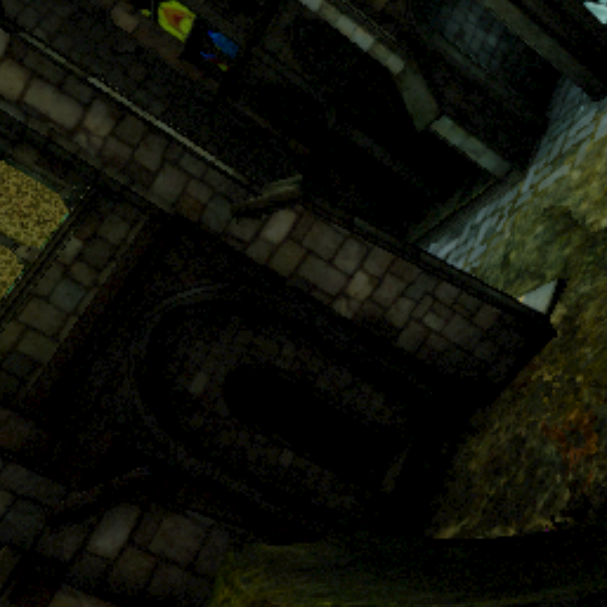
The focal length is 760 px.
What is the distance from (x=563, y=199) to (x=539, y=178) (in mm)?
1910

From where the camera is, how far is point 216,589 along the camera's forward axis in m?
6.43

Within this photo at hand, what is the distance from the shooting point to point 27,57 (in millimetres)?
9865

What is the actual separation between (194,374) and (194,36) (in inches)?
492

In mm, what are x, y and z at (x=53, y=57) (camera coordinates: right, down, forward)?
(-2845, -2910, 9898)

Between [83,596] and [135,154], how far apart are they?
5428mm

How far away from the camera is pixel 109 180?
1027 cm

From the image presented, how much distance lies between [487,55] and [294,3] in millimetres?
4589

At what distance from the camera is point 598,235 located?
38.2 feet

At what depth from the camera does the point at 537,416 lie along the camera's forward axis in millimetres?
9659

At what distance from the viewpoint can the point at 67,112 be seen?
10.1 metres

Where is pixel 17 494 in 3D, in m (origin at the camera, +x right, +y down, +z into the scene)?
(-2.51, 1.77, 7.50)

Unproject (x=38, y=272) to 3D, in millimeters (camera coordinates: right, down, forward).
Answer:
(-3036, -344, 9889)

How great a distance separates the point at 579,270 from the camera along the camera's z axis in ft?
37.7

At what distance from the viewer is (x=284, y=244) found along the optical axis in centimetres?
1045

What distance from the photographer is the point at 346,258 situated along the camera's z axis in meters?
10.5
